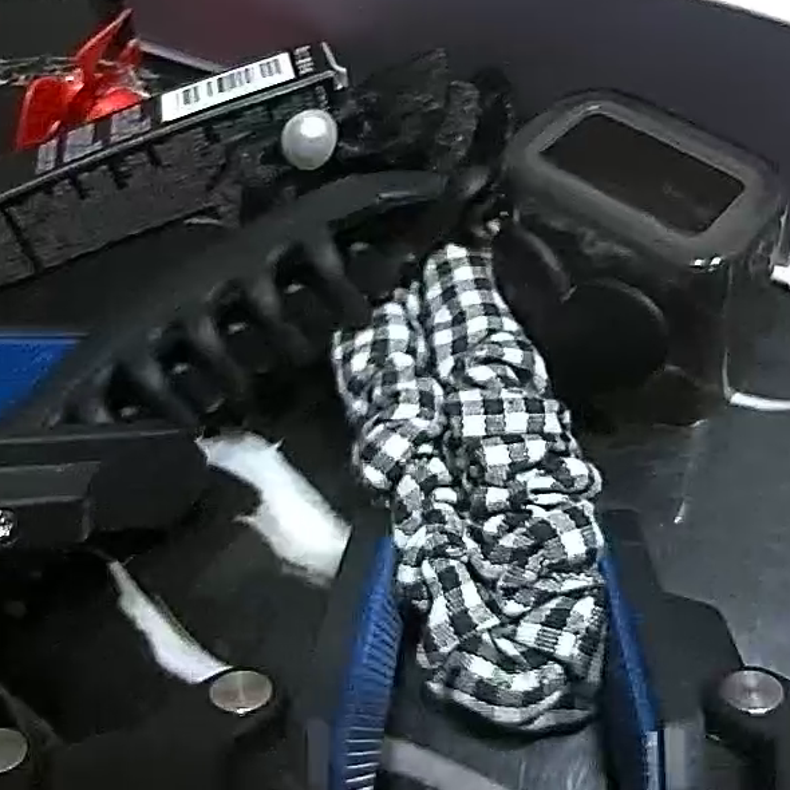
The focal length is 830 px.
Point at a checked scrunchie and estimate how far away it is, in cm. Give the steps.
Position in the image: (481, 474)
Edges: (391, 524), (587, 461)
Size in pixels = √((587 − 391)² + (524 − 461)²) = 206 px
True size ≈ 3.1 cm
Distance = focal length × true size / size in pixels = 830 × 3.1 / 206 = 12.5 cm
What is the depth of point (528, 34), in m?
0.156
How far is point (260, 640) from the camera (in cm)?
12.7
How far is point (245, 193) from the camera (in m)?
0.160
